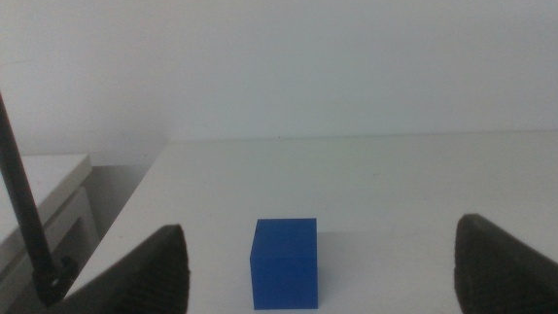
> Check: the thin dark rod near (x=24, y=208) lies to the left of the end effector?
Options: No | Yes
Yes
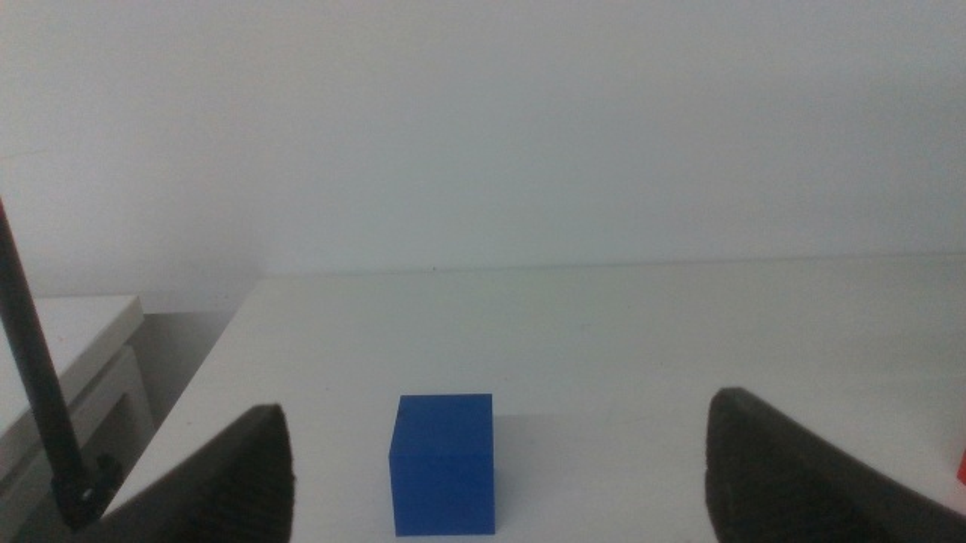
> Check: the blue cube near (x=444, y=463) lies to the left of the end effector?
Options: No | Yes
Yes
